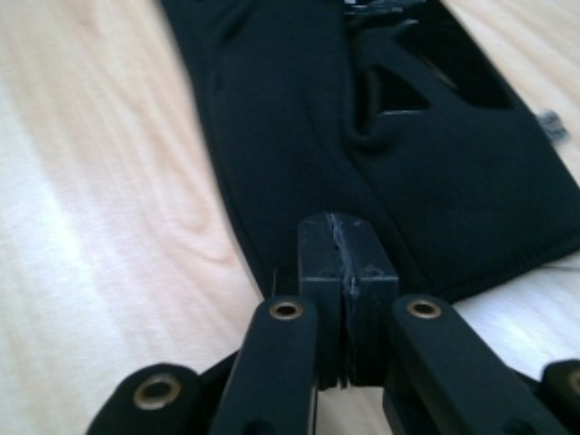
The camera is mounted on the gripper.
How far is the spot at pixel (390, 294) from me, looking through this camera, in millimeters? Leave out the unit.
74

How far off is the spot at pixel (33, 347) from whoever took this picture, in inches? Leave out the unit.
4.4

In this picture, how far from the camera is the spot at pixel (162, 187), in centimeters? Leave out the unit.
12.9

